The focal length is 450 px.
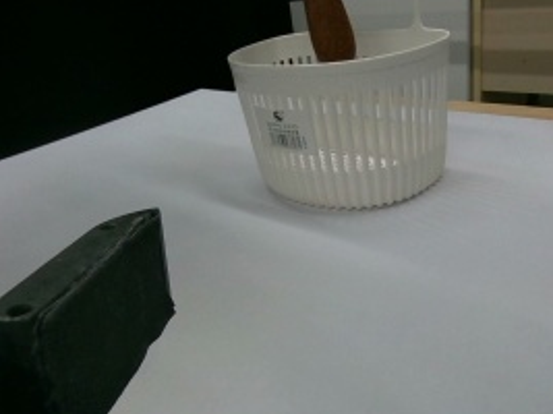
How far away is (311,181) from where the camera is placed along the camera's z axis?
301mm

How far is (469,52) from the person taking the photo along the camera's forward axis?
1371 mm

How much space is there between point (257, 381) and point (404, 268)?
0.10 meters

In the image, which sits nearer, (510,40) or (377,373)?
(377,373)

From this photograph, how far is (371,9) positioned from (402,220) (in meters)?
1.46

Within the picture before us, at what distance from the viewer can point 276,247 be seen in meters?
0.28

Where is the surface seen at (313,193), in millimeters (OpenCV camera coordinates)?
(26, -9, 306)

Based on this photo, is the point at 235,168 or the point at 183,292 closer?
the point at 183,292

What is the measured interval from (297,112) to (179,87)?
1023 mm

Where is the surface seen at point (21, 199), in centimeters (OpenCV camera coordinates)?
(-22.6, -0.7, 43.6)

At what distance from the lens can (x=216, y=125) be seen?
54.4cm

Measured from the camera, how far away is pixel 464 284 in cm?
21.8

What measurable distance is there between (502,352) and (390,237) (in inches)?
4.11

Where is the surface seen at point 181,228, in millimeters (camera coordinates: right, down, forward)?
(-66, 15, 330)

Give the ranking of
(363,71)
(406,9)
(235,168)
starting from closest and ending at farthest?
(363,71), (235,168), (406,9)

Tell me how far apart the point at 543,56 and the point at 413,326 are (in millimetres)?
1367

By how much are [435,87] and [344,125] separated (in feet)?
0.21

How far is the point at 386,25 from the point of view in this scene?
1521 millimetres

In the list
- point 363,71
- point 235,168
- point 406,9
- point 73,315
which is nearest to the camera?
point 73,315

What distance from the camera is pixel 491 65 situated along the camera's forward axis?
1359 mm

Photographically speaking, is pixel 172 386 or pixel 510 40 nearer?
pixel 172 386

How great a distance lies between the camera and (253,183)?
0.38 m

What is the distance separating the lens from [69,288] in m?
0.07
